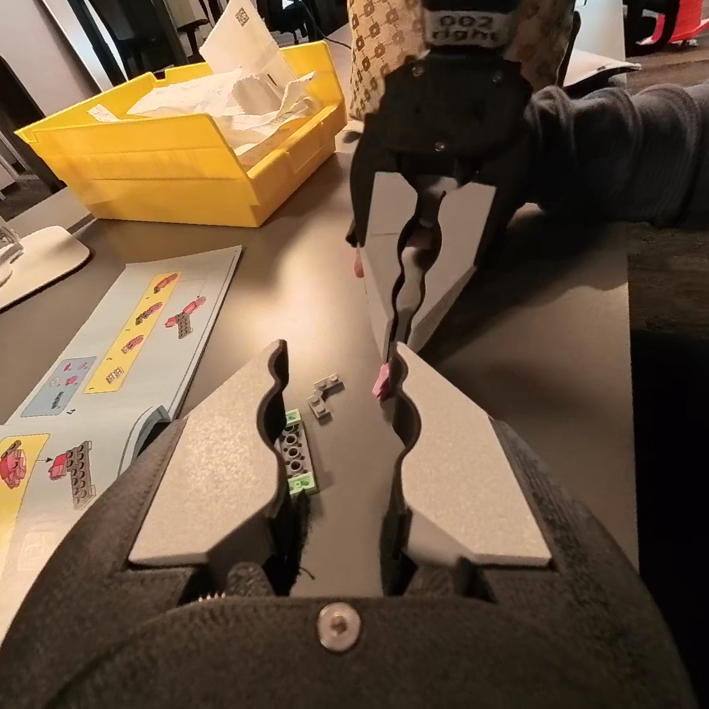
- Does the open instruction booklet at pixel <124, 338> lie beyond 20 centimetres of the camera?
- yes
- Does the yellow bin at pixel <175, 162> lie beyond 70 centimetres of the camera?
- no
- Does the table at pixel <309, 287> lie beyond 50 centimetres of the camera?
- no
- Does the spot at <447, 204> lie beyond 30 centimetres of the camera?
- no
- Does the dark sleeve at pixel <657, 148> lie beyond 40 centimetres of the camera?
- no
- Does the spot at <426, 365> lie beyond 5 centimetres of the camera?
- yes
